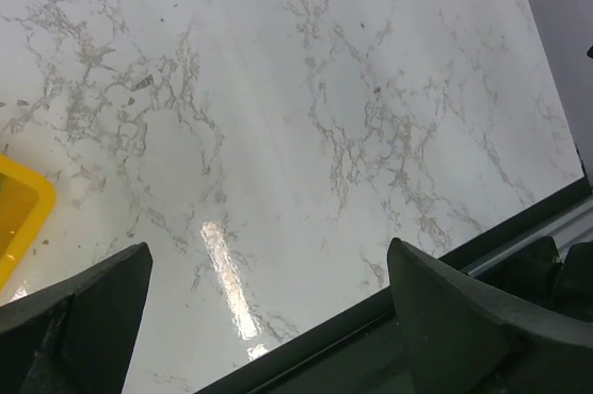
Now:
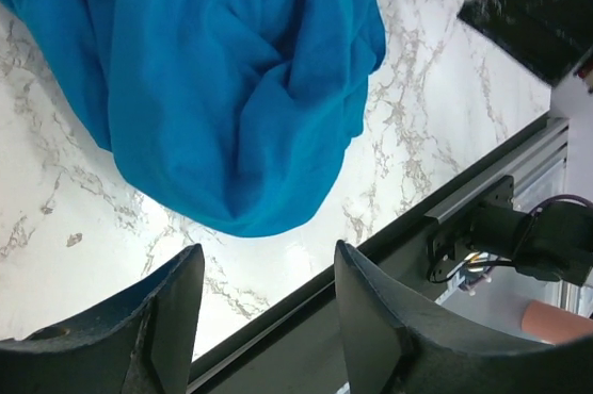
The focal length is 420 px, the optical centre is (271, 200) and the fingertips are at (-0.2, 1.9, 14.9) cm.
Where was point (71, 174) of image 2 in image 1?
[147, 213]
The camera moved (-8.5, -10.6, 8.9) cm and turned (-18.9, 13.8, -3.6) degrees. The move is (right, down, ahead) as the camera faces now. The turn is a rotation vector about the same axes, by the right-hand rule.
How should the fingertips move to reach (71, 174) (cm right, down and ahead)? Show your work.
In image 1: (147, 213)
Lens distortion: small
Without the rotation = (147, 213) rotated by (18.9, -13.8, 3.6) degrees = (19, 50)
Parallax in y = 50 - 174 = -124 px
Pixels from centre = 50 - 200 = -150 px
Depth = (focal length * move down - pixels from centre * move ahead) / parallax = (420 * (-10.6) - (-150) * 8.9) / (-124) = (-4452 - (-1335)) / (-124) = -3117 / (-124) = 25.1 cm
Right of the camera = (x - centre x) * depth / focal length = (71 - 271) * 25.1 / 420 = -12.0 cm
Down from the camera = (y - centre y) * depth / focal length = (174 - 200) * 25.1 / 420 = -1.6 cm
From the fingertips = (right, down, depth) - fingertips = (-12.0, -1.6, 25.1) - (-0.2, 1.9, 14.9) = (-11.8, -3.5, 10.2) cm
Would closing now pinch that exact spot? no
